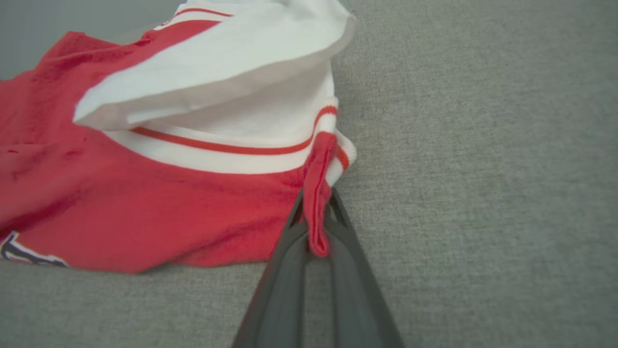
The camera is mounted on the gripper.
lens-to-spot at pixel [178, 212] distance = 0.11 meters
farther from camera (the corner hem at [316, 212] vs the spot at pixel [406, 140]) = the spot at pixel [406, 140]
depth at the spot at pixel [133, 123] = 0.10 meters
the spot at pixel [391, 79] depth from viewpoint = 0.14 meters
